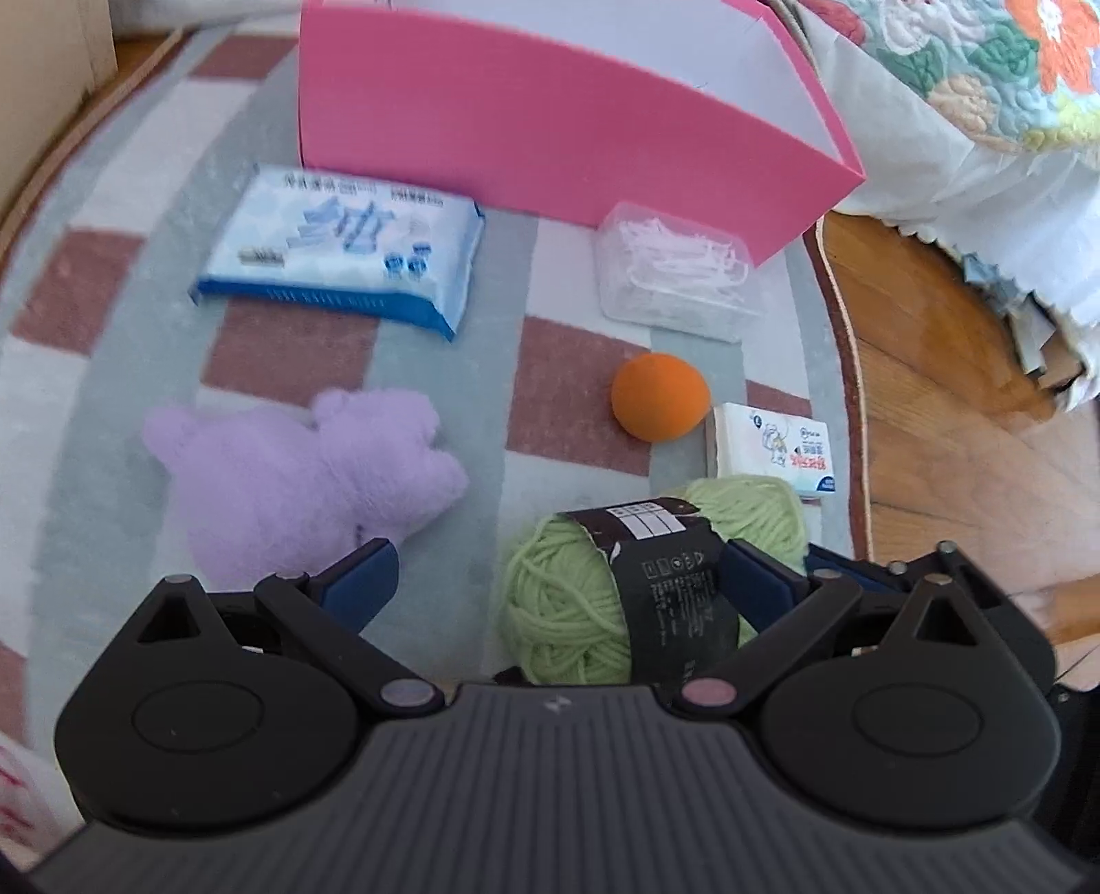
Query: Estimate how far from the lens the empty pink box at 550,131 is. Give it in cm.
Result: 20
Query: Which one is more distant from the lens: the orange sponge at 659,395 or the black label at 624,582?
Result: orange sponge
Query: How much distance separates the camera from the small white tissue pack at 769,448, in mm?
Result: 239
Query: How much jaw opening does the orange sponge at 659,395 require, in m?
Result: 0.04
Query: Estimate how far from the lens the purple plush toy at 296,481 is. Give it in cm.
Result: 15
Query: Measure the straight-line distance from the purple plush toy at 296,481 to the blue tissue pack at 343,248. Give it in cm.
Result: 10
